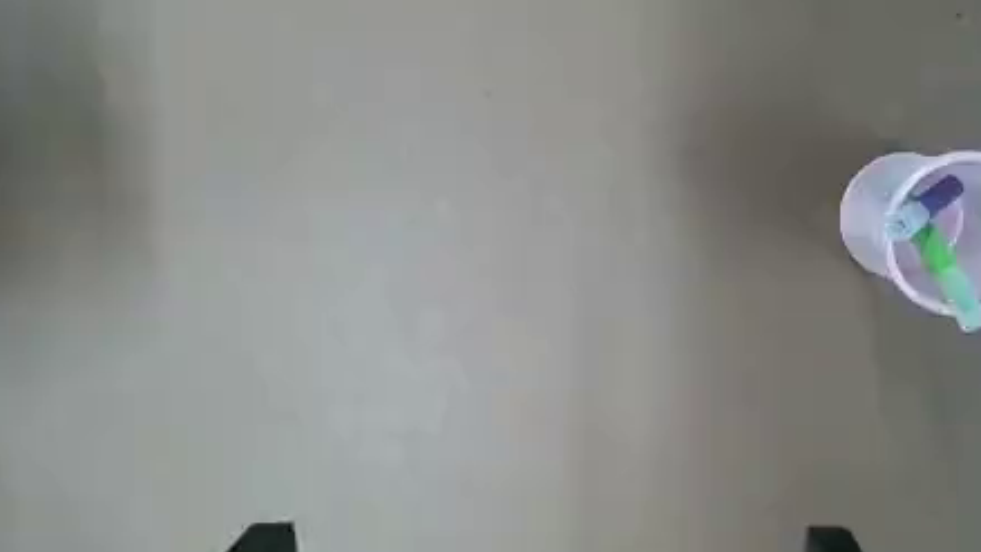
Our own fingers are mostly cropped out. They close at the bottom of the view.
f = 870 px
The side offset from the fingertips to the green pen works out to 18.9cm to the right.
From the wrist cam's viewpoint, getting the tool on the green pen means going up.
